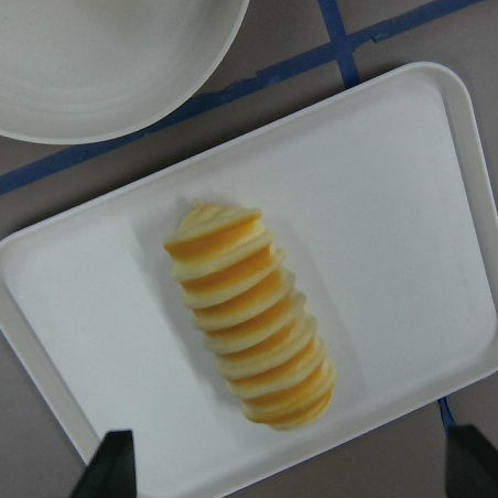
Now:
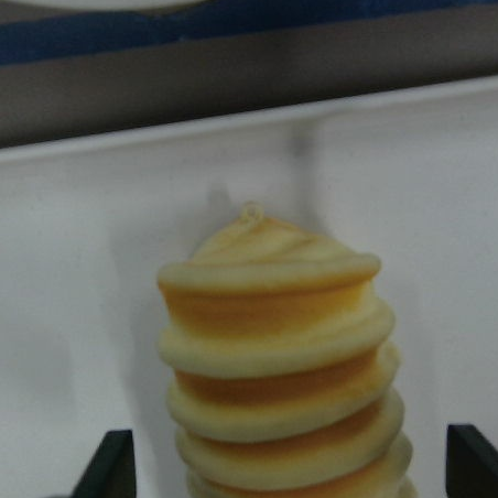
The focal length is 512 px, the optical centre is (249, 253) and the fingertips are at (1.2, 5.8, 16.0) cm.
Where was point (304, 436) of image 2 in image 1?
[245, 293]
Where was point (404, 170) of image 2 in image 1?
[265, 166]
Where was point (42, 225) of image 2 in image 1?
[102, 236]
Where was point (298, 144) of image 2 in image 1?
[211, 168]
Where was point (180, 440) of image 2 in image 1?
[194, 319]
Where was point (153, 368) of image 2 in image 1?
[171, 291]
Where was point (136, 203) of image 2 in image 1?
[143, 214]
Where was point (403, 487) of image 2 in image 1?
[305, 315]
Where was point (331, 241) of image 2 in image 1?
[235, 207]
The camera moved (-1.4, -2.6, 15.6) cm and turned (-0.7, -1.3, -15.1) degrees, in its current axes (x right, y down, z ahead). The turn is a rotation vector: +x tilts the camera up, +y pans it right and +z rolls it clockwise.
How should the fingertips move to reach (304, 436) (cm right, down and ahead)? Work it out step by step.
In image 1: (245, 293)
Lens distortion: small
Corrected for the turn = (245, 293) rotated by (0.7, 1.3, 15.1) degrees = (247, 286)
Shift in y = 286 - 436 = -150 px
Pixels from centre = 286 - 253 = 33 px
Depth = (focal length * move down - pixels from centre * move ahead) / shift = (512 * (-2.6) - 33 * 15.6) / (-150) = (-1331.2 - 514.8) / (-150) = -1846 / (-150) = 12.3 cm
Right of the camera = (x - centre x) * depth / focal length = (304 - 249) * 12.3 / 512 = 1.3 cm
Down from the camera = (y - centre y) * depth / focal length = (436 - 253) * 12.3 / 512 = 4.4 cm
Offset = (right, down, depth) - fingertips = (1.3, 4.4, 12.3) - (1.2, 5.8, 16.0) = (0.1, -1.4, -3.7) cm
Between the fingers? maybe
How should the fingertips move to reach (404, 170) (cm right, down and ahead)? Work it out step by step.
In image 1: (265, 166)
Lens distortion: small
Corrected for the turn = (265, 166) rotated by (0.7, 1.3, 15.1) degrees = (300, 168)
Shift in x = 300 - 404 = -104 px
Pixels from centre = 300 - 249 = 51 px
Depth = (focal length * move right - pixels from centre * move ahead) / shift = (512 * (-1.4) - 51 * 15.6) / (-104) = (-716.8 - 795.6) / (-104) = -1512.4 / (-104) = 14.5 cm
Right of the camera = (x - centre x) * depth / focal length = (404 - 249) * 14.5 / 512 = 4.4 cm
Down from the camera = (y - centre y) * depth / focal length = (170 - 253) * 14.5 / 512 = -2.4 cm
Offset = (right, down, depth) - fingertips = (4.4, -2.4, 14.5) - (1.2, 5.8, 16.0) = (3.2, -8.2, -1.5) cm
Between the fingers? no
